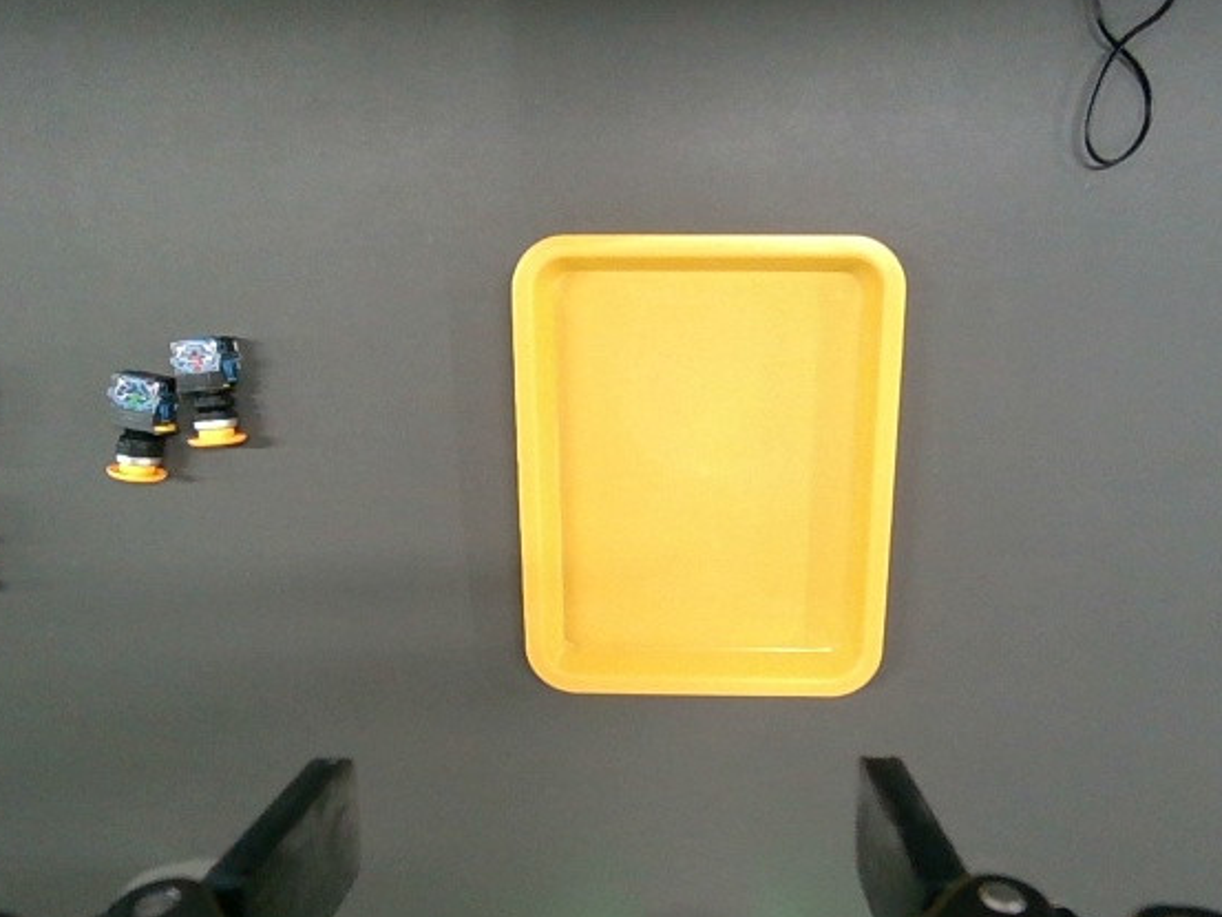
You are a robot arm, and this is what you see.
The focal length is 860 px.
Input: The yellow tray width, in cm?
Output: 26 centimeters
